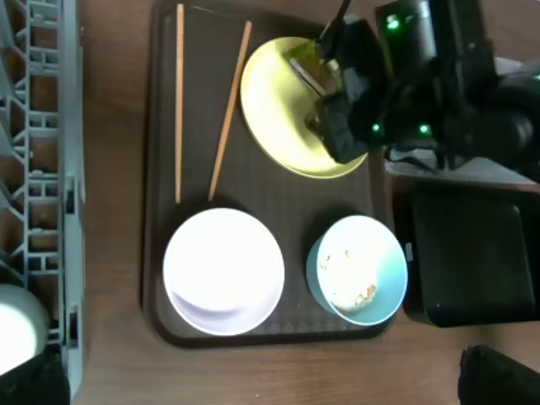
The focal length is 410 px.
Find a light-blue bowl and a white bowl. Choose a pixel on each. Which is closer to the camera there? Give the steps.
Light-blue bowl: pixel (360, 235), depth ≈ 48.9 cm
White bowl: pixel (224, 267), depth ≈ 43.1 cm
Comparison: 43.1 < 48.9
Closer to the camera: white bowl
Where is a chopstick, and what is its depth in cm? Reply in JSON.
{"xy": [247, 32], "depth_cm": 50.7}
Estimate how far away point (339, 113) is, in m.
0.403
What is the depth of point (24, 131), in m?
0.377
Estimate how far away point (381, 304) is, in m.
0.478
